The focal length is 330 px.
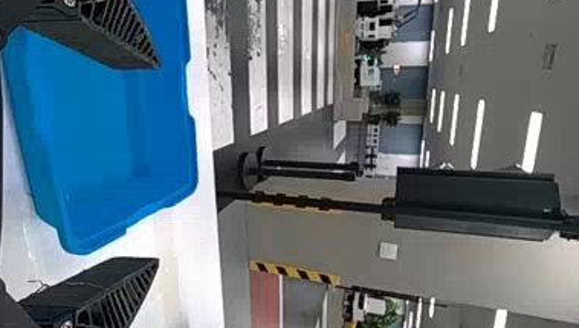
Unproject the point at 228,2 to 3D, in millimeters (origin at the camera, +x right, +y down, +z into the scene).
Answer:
(-425, -1125, 2267)

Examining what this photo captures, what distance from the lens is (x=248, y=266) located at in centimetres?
291.5

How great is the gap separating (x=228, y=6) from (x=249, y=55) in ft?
1.548

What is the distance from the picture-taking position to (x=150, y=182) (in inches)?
19.35

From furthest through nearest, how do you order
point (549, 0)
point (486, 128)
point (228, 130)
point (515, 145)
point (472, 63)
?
1. point (472, 63)
2. point (486, 128)
3. point (515, 145)
4. point (549, 0)
5. point (228, 130)

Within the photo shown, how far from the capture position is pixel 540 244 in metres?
2.207

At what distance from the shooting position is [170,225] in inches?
23.02

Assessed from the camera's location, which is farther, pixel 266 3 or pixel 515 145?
pixel 515 145

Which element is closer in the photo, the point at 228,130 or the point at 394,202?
the point at 394,202

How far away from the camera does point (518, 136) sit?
4188mm

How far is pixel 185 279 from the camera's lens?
640 mm

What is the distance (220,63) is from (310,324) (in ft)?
15.556

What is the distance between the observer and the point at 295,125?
4140mm

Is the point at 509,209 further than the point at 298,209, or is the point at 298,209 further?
the point at 298,209

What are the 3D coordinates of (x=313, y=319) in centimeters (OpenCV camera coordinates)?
(42.0, 271.5, 574.8)

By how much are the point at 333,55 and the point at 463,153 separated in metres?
3.160

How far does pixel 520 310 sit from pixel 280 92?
2.719 metres

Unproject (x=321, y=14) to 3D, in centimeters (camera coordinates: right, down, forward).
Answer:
(48.4, -228.3, 502.4)

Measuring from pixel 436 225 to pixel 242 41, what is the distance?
1.864 metres

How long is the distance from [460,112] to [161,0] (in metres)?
7.647

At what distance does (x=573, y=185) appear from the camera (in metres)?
2.953

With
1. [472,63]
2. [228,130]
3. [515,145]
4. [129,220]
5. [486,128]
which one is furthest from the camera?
[472,63]

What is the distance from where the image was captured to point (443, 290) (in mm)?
2466
